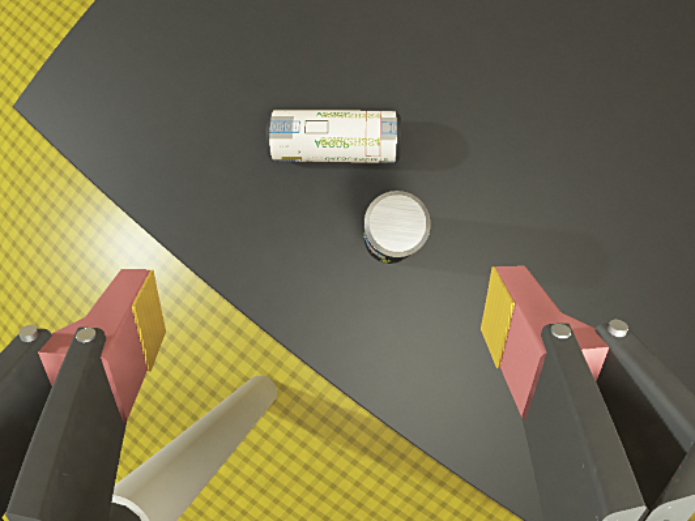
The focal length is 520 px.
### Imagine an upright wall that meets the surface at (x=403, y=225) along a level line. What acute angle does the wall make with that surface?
90 deg

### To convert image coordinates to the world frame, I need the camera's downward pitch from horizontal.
87 deg

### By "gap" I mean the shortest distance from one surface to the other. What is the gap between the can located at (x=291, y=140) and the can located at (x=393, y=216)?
48 millimetres

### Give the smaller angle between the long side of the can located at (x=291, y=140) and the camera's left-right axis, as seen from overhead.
2 deg

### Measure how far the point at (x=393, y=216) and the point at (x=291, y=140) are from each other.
152 millimetres

